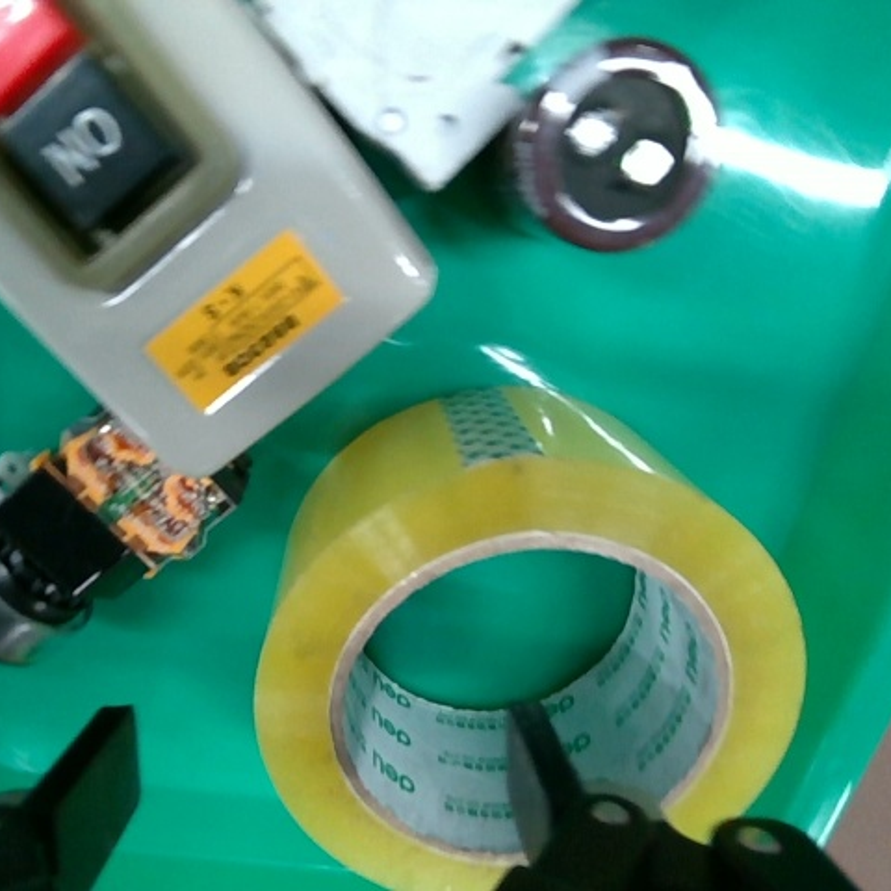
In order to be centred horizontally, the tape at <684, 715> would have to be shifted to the left.
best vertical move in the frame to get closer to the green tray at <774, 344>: up
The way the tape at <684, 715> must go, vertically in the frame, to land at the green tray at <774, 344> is up.
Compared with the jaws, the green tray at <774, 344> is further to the right in the image.
